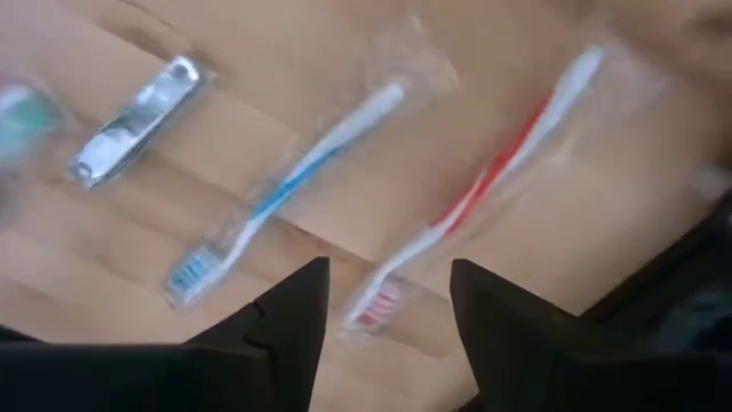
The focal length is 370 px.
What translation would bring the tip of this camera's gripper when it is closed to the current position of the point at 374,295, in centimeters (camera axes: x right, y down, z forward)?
(-0.4, 2.9, 9.4)

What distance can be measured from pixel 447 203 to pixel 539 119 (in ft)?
0.17

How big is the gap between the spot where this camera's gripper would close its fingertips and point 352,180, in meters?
0.07

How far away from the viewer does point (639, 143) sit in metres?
0.14

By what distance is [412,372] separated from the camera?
23.6 centimetres

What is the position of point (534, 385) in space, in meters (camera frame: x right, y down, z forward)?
(0.030, 0.031, 0.064)

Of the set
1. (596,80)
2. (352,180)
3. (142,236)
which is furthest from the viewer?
(142,236)

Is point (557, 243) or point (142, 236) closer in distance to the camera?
point (557, 243)

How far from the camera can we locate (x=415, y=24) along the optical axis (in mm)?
131

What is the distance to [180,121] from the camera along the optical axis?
16.1 centimetres

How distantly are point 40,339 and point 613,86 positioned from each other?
1.221 ft

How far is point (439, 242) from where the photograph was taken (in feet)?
0.59

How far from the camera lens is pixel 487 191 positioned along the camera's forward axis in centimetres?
16.2

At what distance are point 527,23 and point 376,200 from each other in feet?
0.29

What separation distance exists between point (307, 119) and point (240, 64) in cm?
3.3

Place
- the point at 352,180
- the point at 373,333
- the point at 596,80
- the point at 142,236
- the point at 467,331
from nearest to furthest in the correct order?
the point at 467,331
the point at 596,80
the point at 352,180
the point at 142,236
the point at 373,333

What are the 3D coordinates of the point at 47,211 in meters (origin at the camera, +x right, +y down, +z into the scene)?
(-0.168, 0.002, 0.197)

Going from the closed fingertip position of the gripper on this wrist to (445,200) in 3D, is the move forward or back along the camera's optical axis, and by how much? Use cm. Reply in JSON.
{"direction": "forward", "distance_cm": 5.8}

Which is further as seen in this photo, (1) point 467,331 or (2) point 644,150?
(2) point 644,150

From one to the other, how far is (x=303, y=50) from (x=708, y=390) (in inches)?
5.52

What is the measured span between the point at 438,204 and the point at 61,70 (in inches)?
6.70

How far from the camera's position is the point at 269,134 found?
0.522 feet

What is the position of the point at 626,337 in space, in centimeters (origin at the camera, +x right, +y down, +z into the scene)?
(12.4, 6.0, 17.3)

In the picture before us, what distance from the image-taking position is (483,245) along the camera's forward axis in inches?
6.98

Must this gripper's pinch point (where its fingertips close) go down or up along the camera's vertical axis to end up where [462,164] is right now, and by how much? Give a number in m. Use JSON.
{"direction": "up", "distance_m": 0.037}

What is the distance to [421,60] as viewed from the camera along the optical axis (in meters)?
0.14

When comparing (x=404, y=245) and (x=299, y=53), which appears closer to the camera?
(x=299, y=53)
